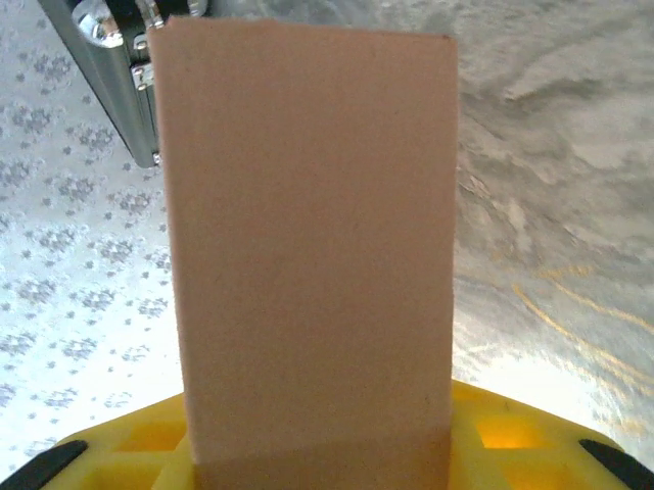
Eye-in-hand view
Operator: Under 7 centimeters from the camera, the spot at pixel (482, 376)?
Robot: No
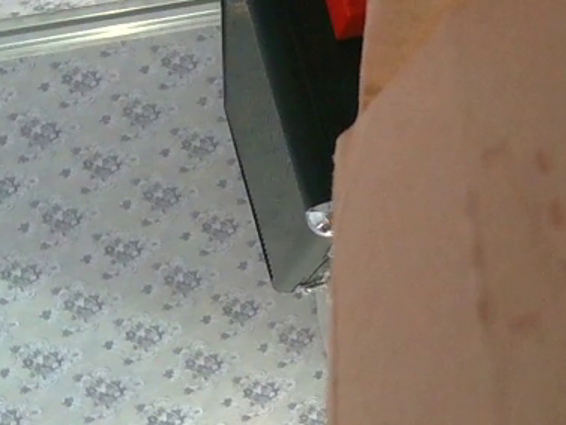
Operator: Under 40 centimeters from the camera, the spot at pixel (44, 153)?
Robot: No
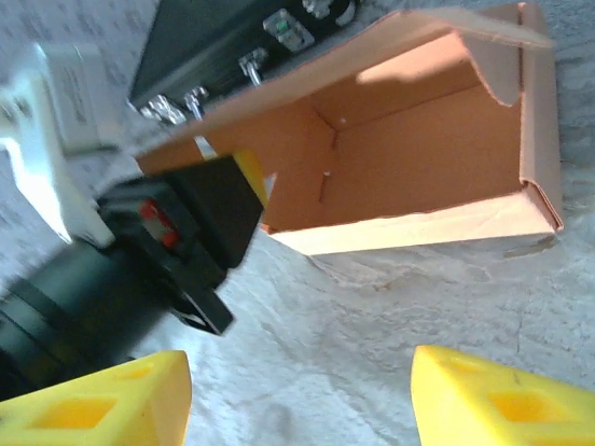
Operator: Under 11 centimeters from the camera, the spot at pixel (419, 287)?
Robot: No
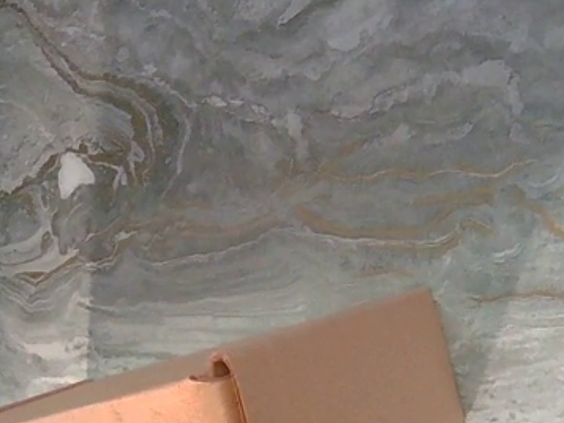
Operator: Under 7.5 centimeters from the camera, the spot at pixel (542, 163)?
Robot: No
